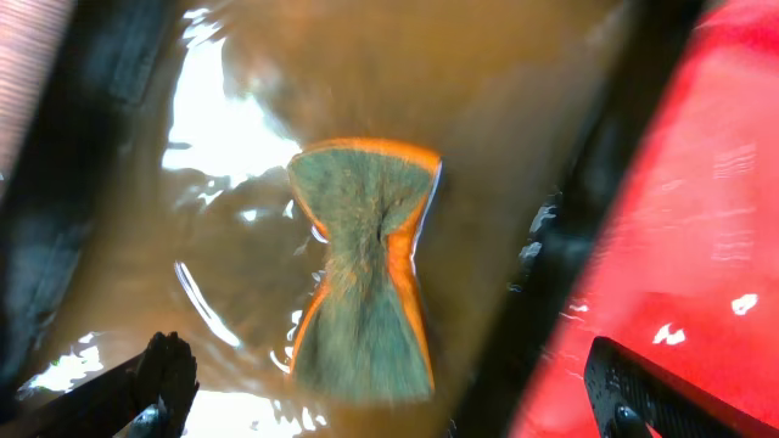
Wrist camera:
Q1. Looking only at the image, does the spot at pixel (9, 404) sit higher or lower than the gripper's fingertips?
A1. The spot at pixel (9, 404) is lower in the image.

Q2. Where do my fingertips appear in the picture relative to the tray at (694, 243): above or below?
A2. In the picture, the fingertips are below the tray at (694, 243).

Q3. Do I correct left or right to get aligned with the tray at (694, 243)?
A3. Confirmed: right.

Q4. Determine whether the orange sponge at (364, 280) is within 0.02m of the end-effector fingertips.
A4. no

